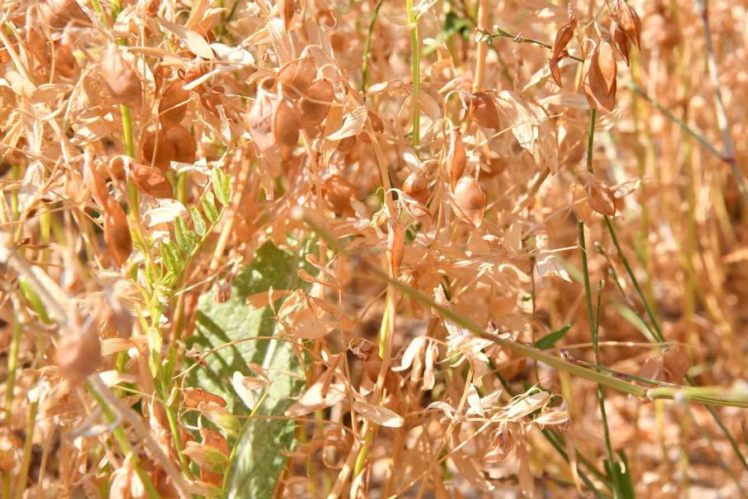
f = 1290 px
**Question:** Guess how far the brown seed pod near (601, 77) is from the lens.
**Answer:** The camera is 27.4 cm from the brown seed pod near (601, 77).

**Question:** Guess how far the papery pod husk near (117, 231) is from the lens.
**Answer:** The camera is 25.5 cm from the papery pod husk near (117, 231).

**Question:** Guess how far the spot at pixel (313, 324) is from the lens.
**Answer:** The camera is 27.9 cm from the spot at pixel (313, 324).

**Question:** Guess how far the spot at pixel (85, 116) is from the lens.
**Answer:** The camera is 28.7 cm from the spot at pixel (85, 116).

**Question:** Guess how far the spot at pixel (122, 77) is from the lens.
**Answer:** The camera is 25.5 cm from the spot at pixel (122, 77).

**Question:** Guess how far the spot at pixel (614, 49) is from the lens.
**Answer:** The camera is 27.9 cm from the spot at pixel (614, 49).

